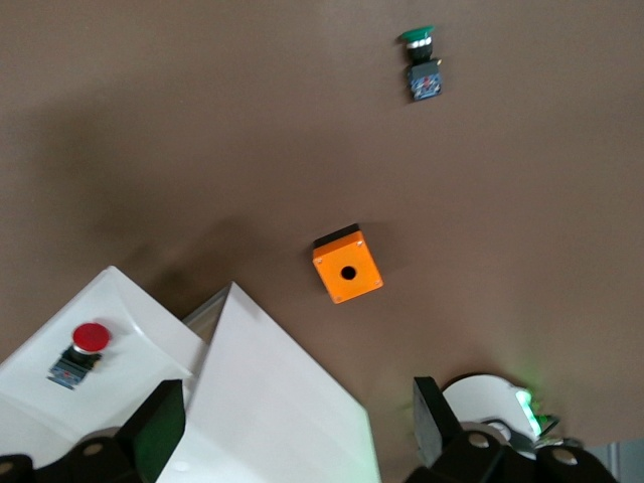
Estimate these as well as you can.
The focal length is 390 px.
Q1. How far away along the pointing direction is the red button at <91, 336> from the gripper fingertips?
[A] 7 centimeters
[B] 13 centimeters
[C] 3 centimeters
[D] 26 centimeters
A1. D

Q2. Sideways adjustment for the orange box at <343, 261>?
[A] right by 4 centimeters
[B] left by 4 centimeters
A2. A

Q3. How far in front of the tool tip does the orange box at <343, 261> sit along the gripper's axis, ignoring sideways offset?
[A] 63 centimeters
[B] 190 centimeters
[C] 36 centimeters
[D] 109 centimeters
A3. C

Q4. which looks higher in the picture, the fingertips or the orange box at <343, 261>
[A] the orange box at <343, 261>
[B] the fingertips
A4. A

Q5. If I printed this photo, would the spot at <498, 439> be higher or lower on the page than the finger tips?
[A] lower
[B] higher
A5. A

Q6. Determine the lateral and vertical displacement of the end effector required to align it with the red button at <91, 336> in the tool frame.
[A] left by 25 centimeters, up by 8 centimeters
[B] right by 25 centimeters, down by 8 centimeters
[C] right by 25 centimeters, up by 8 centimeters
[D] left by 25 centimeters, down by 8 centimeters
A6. D

